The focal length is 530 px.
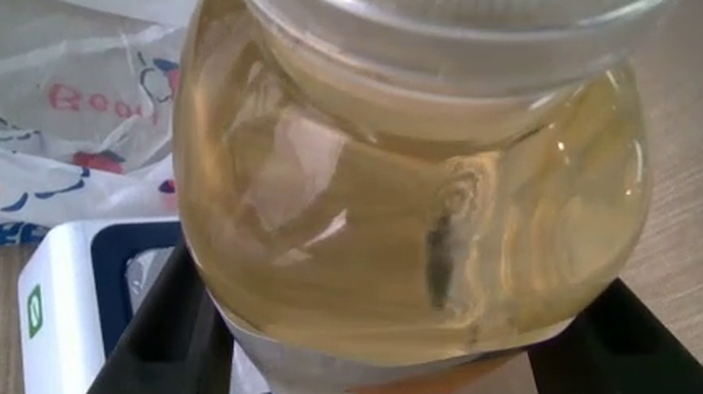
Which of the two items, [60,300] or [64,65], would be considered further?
[64,65]

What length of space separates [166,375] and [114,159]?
9.00 inches

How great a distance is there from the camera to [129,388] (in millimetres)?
72

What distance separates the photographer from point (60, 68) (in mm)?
281

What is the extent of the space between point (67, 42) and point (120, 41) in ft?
0.100

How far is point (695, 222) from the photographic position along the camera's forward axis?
32.9cm

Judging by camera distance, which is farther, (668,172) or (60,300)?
(668,172)

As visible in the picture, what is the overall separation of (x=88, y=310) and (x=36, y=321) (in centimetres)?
3.3

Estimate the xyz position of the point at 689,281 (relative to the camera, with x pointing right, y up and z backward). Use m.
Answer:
(0.203, -0.051, -0.325)

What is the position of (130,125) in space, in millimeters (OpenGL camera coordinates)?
(-125, 40, -293)

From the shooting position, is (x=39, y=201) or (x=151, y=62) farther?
(x=151, y=62)

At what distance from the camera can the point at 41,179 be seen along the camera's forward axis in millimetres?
188

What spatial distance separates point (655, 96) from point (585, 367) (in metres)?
0.343

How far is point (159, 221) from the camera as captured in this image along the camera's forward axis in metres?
0.206

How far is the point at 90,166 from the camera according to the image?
0.262m

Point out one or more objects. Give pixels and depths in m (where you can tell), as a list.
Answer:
- bottle [406, 213]
- scanner [72, 339]: 0.171 m

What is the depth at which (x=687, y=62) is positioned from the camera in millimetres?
356

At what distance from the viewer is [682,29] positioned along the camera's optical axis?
36.3 cm
